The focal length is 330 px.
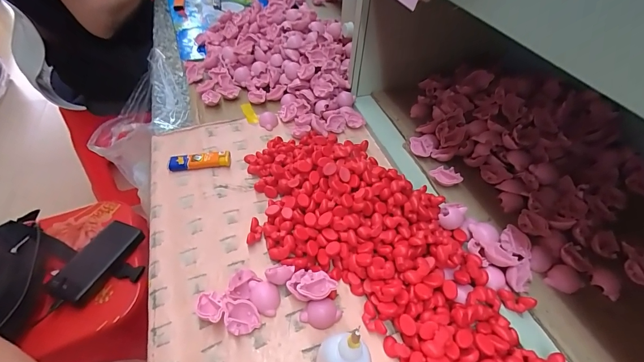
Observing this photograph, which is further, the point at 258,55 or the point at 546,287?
the point at 258,55

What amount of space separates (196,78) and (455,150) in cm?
46.9

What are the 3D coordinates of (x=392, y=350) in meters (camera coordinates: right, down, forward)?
(0.061, 0.147, 0.284)

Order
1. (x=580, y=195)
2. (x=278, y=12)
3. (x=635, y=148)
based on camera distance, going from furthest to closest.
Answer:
(x=278, y=12) > (x=635, y=148) > (x=580, y=195)

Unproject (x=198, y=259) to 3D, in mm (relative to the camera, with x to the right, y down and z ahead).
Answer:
(-129, 83, 343)

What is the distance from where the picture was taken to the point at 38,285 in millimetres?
562

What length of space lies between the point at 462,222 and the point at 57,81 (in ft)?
4.028

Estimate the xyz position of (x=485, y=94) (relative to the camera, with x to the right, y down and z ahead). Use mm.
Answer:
(240, -127, 479)

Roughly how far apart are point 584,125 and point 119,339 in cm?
85.7

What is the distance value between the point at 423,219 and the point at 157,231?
0.979 ft

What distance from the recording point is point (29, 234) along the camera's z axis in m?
0.605

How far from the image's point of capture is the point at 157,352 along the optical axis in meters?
0.286

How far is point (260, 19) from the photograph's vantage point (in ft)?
2.102

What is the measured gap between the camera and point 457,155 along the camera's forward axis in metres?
0.448

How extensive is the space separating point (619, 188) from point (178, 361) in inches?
21.22

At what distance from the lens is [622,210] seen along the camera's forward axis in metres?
0.390

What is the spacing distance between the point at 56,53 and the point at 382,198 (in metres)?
1.150

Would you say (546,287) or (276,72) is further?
(276,72)

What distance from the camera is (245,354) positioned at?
0.285 meters

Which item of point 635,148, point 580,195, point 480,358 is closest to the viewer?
point 480,358

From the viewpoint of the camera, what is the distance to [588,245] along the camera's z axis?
1.153 ft

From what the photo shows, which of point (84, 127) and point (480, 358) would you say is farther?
point (84, 127)

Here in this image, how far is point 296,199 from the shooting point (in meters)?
0.373
